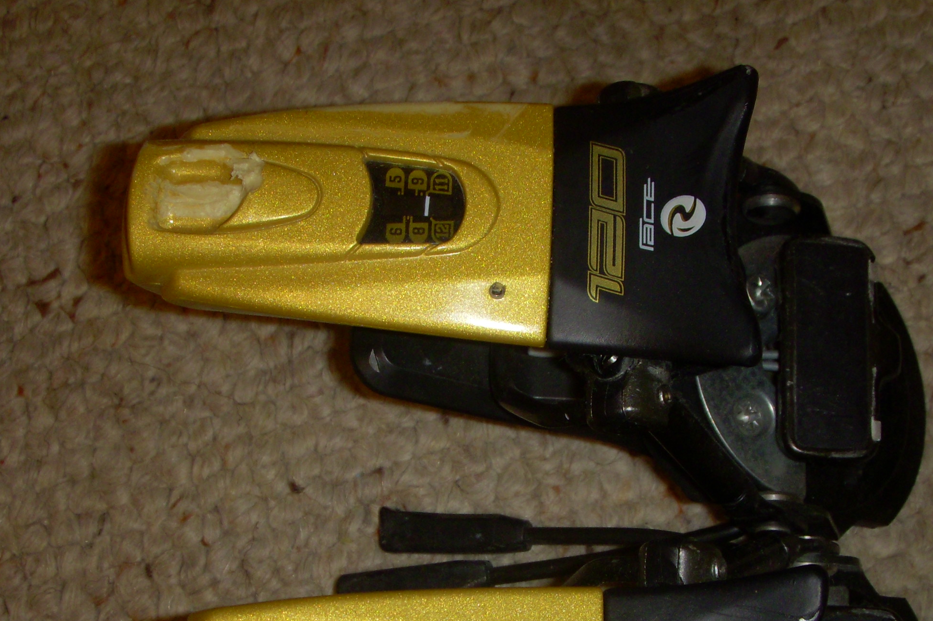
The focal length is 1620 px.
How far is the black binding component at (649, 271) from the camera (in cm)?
43.6
